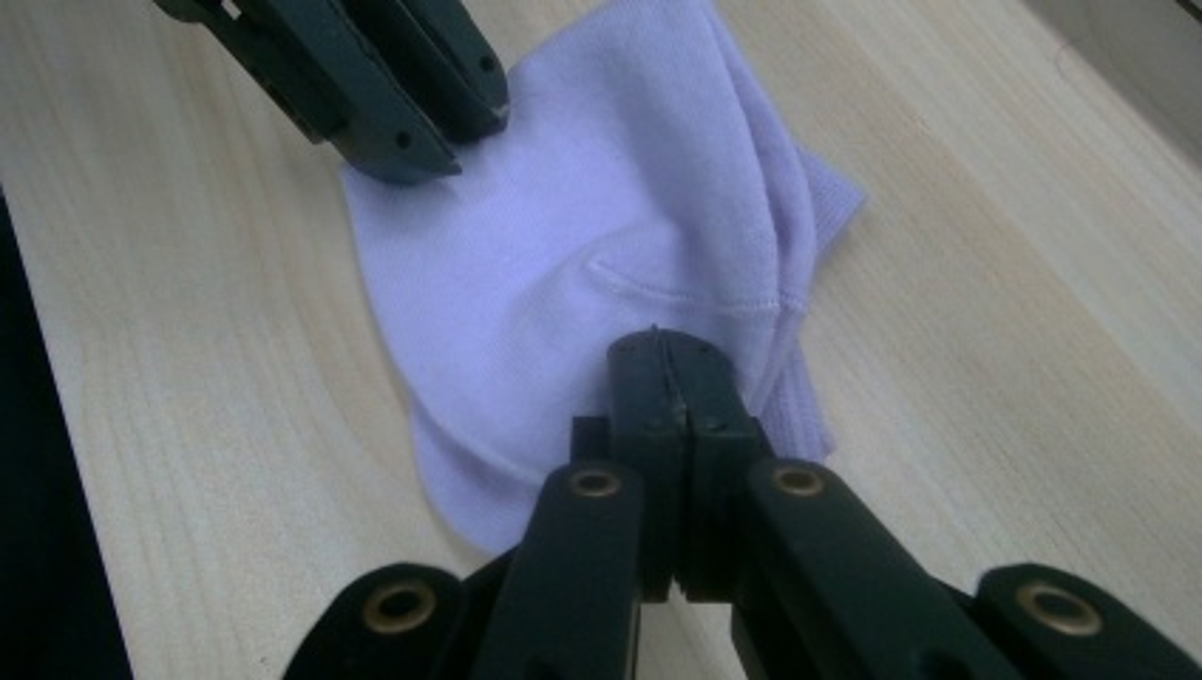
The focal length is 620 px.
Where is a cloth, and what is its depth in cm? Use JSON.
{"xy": [644, 211], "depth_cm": 10.6}
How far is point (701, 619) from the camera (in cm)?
10.7
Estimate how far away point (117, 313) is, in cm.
12.7
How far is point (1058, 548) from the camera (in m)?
0.110
